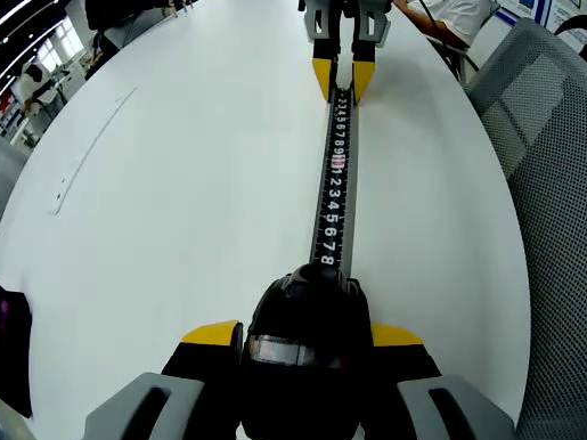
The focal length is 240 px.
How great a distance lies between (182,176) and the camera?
224mm

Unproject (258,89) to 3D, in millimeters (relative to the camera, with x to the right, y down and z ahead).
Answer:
(-48, -167, 275)

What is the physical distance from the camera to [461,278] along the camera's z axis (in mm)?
145

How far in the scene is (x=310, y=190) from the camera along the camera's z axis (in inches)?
7.67

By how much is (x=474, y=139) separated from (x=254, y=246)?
0.813 feet

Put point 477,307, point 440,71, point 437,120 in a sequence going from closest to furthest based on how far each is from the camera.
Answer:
point 477,307 → point 437,120 → point 440,71

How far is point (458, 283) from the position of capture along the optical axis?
0.144m

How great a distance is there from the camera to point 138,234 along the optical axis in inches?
7.90

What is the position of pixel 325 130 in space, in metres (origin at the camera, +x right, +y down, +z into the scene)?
(0.030, -0.087, 0.223)

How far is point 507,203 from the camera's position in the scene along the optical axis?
159mm

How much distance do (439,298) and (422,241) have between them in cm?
4.5

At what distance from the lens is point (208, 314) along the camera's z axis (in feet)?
0.526

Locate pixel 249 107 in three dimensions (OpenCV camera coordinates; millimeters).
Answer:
(-54, -131, 258)

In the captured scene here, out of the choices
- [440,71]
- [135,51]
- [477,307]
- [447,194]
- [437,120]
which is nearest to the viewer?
[477,307]

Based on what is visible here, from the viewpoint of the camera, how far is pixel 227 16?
0.532 meters

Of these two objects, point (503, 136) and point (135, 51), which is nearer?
point (503, 136)

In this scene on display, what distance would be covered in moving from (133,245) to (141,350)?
0.099m

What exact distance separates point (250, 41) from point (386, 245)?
17.67 inches

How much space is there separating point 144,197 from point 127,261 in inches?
2.77

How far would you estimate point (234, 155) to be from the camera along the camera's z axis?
22.5 cm

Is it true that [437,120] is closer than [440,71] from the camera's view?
Yes

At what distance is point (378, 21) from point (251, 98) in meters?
0.175

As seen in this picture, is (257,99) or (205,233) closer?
(205,233)
